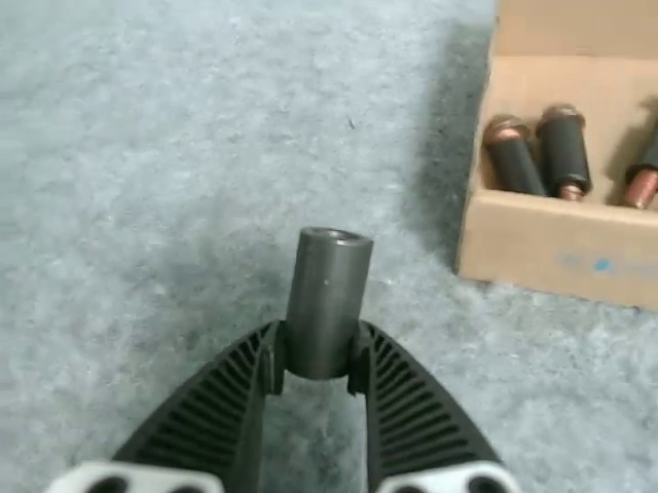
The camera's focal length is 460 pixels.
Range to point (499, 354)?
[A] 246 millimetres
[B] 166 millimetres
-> B
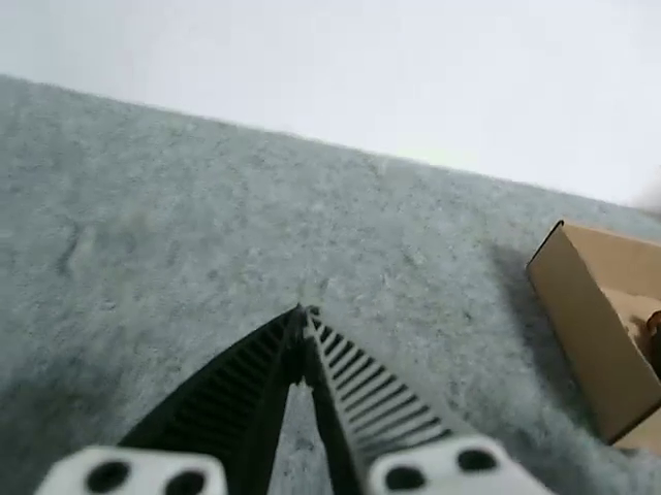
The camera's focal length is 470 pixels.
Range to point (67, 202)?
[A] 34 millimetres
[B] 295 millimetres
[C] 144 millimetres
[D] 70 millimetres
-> B
